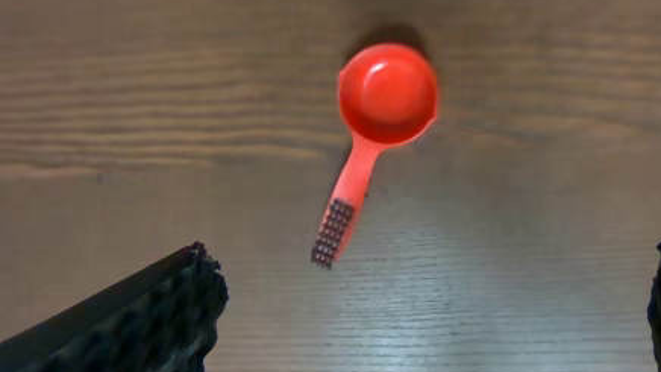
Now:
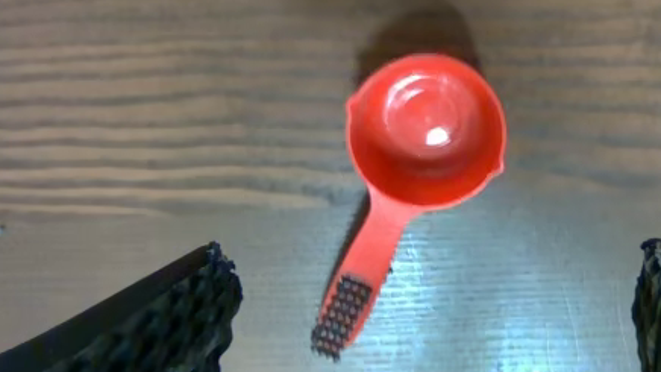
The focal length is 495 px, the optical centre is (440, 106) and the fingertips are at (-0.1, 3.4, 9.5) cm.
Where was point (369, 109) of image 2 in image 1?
[351, 81]
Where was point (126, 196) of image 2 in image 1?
[190, 151]
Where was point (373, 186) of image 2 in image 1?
[354, 130]
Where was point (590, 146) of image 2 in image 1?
[505, 114]
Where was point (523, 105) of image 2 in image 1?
[457, 87]
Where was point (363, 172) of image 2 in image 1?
[347, 122]
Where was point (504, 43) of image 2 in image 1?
[443, 45]
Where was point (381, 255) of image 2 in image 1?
[360, 182]
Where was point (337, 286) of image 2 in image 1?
[330, 208]
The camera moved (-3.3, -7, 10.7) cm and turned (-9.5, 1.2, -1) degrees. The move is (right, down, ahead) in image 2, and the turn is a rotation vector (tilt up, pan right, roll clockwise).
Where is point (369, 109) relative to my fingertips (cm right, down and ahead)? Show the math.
Match in image 1: (351, 81)
Lens distortion: small
Corrected for the turn = (351, 81) rotated by (9.5, -1.2, 1) degrees = (339, -5)
Shift in y = -5 - 109 = -114 px
Pixels from centre = -5 - 106 = -111 px
Depth = (focal length · move down - pixels from centre · move ahead) / shift = (495 · (-7) - (-111) · 10.7) / (-114) = (-3465 - (-1187.7)) / (-114) = -2277.3 / (-114) = 20.0 cm
Right of the camera = (x - centre x) · depth / focal length = (369 - 440) · 20.0 / 495 = -2.9 cm
Down from the camera = (y - centre y) · depth / focal length = (109 - 106) · 20.0 / 495 = 0.1 cm
From the fingertips = (right, down, depth) - fingertips = (-2.9, 0.1, 20.0) - (-0.1, 3.4, 9.5) = (-2.8, -3.3, 10.5) cm
Between the fingers? no
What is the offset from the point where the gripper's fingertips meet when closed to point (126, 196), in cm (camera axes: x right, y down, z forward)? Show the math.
Match in image 1: (190, 151)
Lens distortion: small
Corrected for the turn = (190, 151) rotated by (9.5, -1.2, 1) degrees = (177, 64)
Shift in y = 64 - 196 = -132 px
Pixels from centre = 64 - 106 = -42 px
Depth = (focal length · move down - pixels from centre · move ahead) / shift = (495 · (-7) - (-42) · 10.7) / (-132) = (-3465 - (-449.4)) / (-132) = -3015.6 / (-132) = 22.8 cm
Right of the camera ≈ -14.7 cm
Down from the camera ≈ 4.2 cm
From the fingertips = (right, down, depth) - fingertips = (-14.7, 4.2, 22.8) - (-0.1, 3.4, 9.5) = (-14.6, 0.8, 13.3) cm
Between the fingers? no
